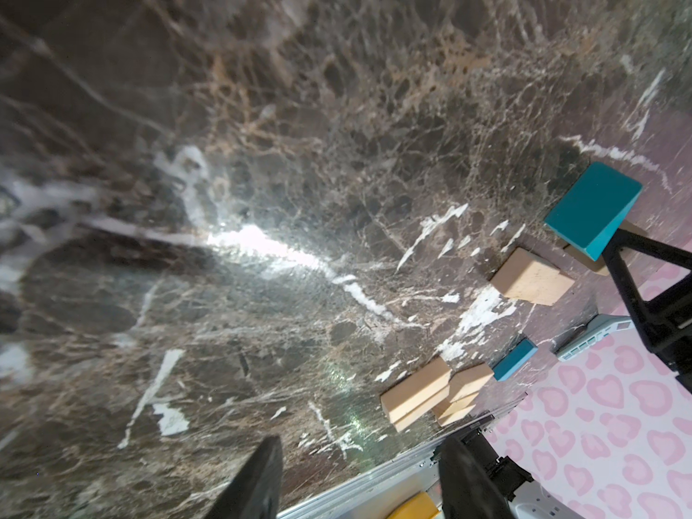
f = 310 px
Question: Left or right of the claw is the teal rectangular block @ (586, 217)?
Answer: right

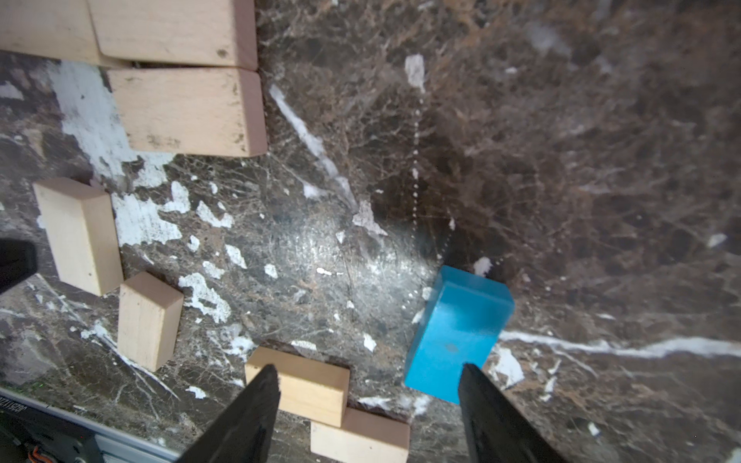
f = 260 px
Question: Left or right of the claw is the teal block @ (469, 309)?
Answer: right

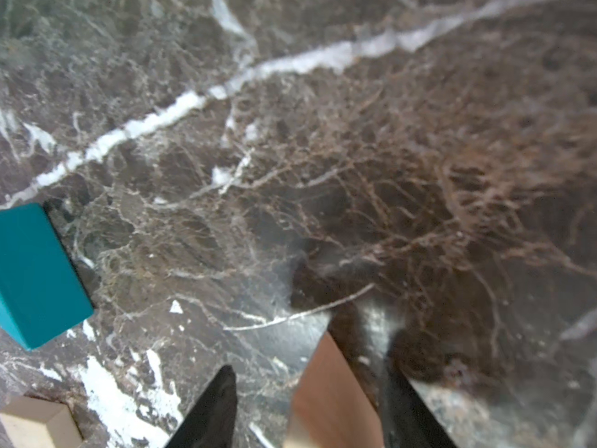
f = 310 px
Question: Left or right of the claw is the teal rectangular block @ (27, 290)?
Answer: left

